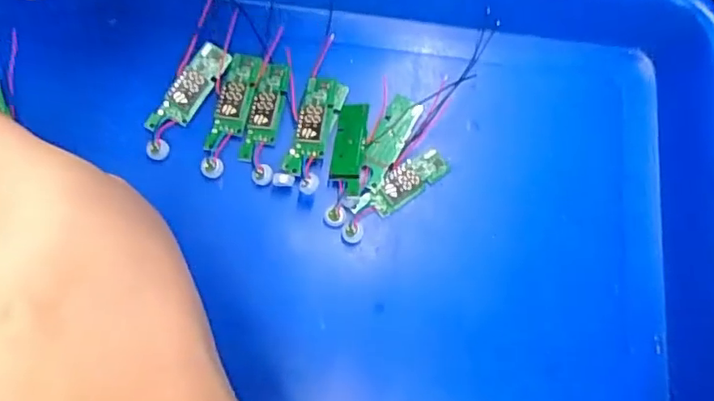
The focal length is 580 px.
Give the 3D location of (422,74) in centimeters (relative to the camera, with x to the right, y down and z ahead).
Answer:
(2.7, -5.3, 24.4)

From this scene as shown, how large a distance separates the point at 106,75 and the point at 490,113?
0.161 meters

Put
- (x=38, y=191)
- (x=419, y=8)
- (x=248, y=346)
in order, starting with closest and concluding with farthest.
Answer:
(x=38, y=191) → (x=248, y=346) → (x=419, y=8)

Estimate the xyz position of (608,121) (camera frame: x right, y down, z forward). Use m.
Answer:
(0.107, -0.033, 0.246)

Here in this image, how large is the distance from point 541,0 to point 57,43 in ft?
0.648

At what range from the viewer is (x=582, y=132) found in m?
0.245

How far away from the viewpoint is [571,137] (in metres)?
0.244

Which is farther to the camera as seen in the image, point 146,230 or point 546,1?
point 546,1

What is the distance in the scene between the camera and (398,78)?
0.242 metres

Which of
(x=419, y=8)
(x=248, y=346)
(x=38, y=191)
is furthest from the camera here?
(x=419, y=8)

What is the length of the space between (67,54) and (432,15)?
0.494 feet

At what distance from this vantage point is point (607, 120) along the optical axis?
0.246m

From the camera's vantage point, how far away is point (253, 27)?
245mm

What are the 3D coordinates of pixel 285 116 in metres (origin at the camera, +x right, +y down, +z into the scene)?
(-0.028, -0.033, 0.230)

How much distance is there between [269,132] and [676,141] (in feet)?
0.549

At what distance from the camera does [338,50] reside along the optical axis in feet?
0.797

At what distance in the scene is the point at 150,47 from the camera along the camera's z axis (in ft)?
0.812

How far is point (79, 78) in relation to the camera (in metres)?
0.237

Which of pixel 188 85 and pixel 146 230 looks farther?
pixel 188 85

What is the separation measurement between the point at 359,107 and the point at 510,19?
0.250 ft

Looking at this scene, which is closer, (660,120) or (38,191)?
(38,191)

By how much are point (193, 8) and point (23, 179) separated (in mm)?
134

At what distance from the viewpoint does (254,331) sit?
0.729 ft
